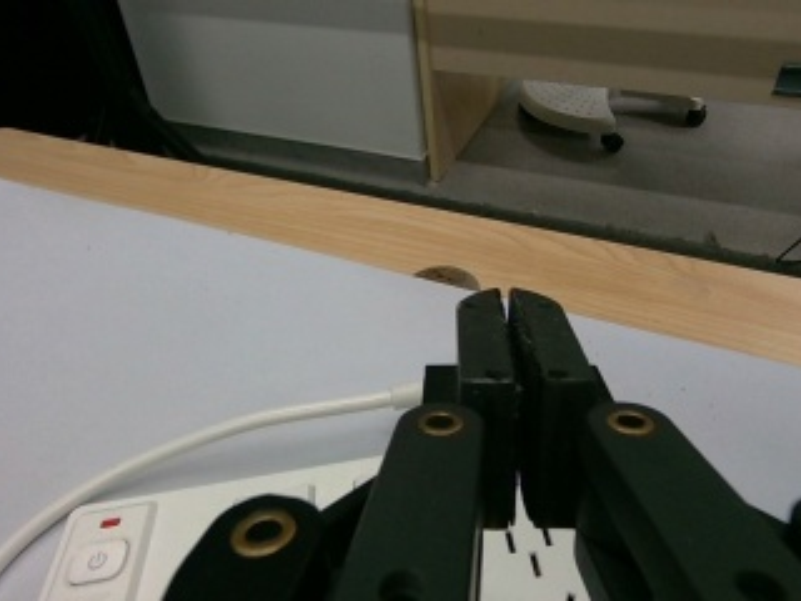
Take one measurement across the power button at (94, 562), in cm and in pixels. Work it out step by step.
True span ≈ 1.8 cm
Edge pixels: (71, 566), (125, 557)
Apparent span = √((125 − 71)² + (566 − 557)²) = 55 px
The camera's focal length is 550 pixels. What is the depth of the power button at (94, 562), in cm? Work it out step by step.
Distance from the camera = focal length × true span ÷ apparent span = 550 × 1.8 ÷ 55 = 18.0 cm
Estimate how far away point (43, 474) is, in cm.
24.0
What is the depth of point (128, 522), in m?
0.194
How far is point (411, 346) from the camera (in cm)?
28.6
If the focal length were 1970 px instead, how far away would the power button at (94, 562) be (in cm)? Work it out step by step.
Distance from the camera = focal length × true span ÷ apparent span = 1970 × 1.8 ÷ 55 = 64.5 cm
